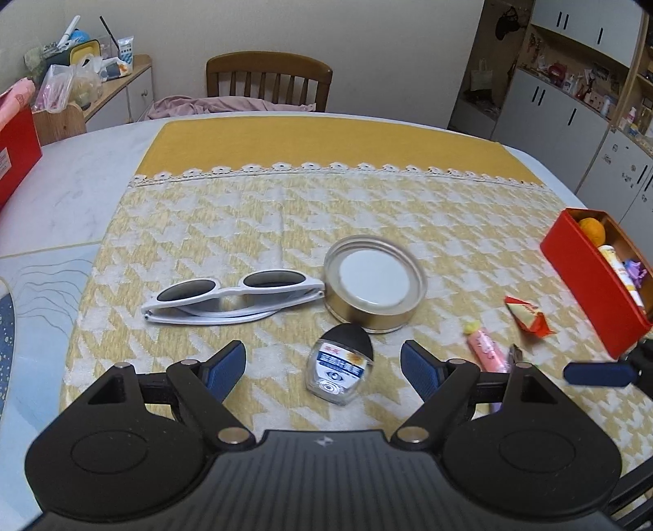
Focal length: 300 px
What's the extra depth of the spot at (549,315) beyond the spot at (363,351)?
Close to 2.4 inches.
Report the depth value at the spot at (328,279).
Somewhere near 8.2 inches.
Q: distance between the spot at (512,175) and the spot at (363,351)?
18.8 inches or so.
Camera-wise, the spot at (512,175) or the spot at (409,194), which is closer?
The spot at (409,194).
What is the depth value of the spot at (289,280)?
That's 8.5 inches.
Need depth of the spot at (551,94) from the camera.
It's about 60.4 inches away.
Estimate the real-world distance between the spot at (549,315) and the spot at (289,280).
About 10.1 inches, straight-line.
